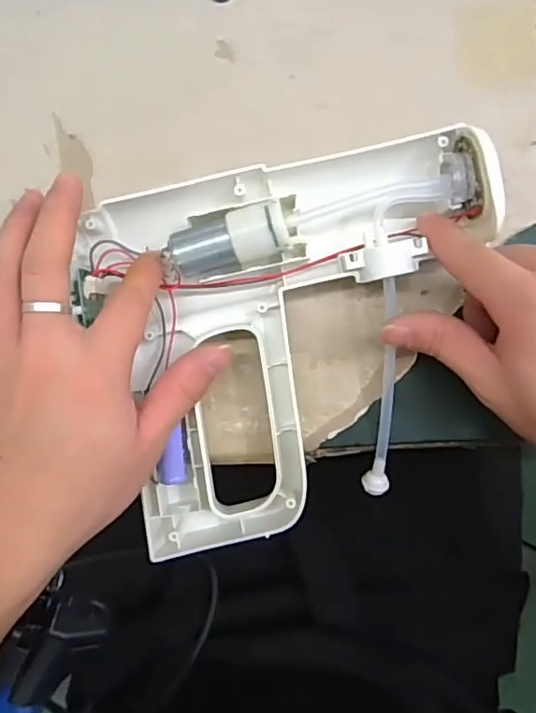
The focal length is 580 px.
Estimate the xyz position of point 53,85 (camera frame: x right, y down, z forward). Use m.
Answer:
(-0.120, -0.153, 0.324)

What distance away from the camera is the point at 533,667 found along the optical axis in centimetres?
116.8

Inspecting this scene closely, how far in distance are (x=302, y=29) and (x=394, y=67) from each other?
0.055m

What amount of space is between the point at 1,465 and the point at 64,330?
0.061 m

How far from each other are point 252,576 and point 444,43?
356 mm

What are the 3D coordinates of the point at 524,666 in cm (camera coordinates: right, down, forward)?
(51.5, 62.3, 117.8)

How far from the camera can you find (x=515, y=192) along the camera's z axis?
0.316 m

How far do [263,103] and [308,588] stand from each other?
31.3 centimetres

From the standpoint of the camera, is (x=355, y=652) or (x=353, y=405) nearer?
(x=353, y=405)

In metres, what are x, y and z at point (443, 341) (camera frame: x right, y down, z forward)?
(0.081, -0.007, 0.268)

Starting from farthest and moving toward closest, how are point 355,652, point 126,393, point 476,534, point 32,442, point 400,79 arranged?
point 476,534, point 355,652, point 400,79, point 126,393, point 32,442

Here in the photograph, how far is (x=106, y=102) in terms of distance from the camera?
0.322 meters

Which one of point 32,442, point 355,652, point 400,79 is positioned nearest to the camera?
point 32,442

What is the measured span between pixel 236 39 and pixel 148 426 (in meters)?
0.217

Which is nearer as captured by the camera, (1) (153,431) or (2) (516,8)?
(1) (153,431)

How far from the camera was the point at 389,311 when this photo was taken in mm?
289

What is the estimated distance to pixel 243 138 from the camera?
31.5 cm

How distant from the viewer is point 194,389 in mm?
277

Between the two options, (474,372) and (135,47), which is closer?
(474,372)

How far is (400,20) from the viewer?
31.3 cm

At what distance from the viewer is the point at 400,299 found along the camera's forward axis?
31.6 centimetres

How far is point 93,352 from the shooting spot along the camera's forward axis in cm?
25.3

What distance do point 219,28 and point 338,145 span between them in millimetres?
94
